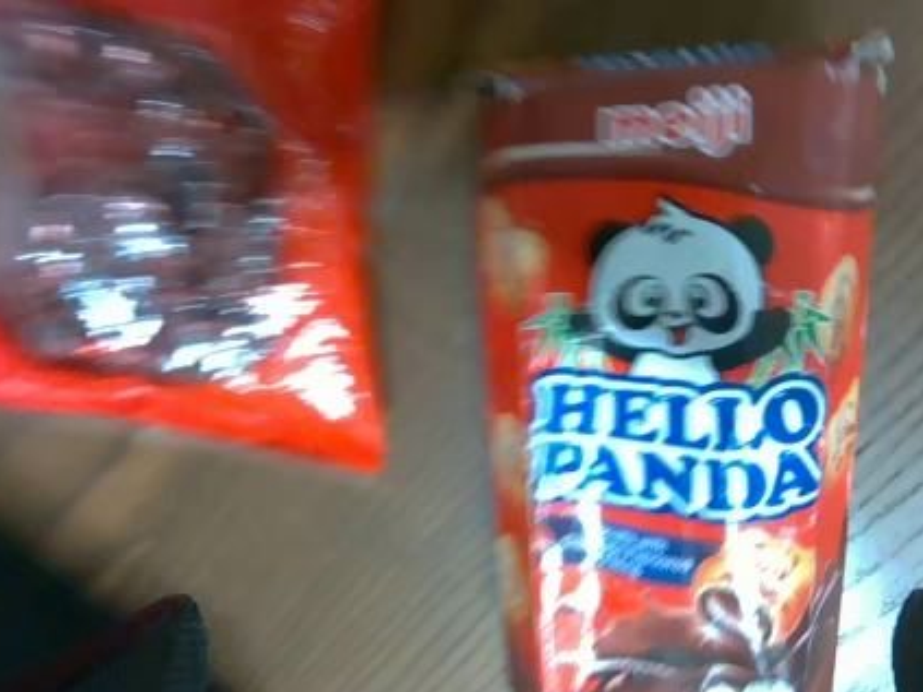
Query: Would tapping the packet at x=160, y=308 from the left move it closer to the middle of the image?
1. no
2. yes
Result: 2
Query: Should the operator aim the camera further left or right to push the packet at x=160, y=308 out of the frame sooner?
1. right
2. left
Result: 1
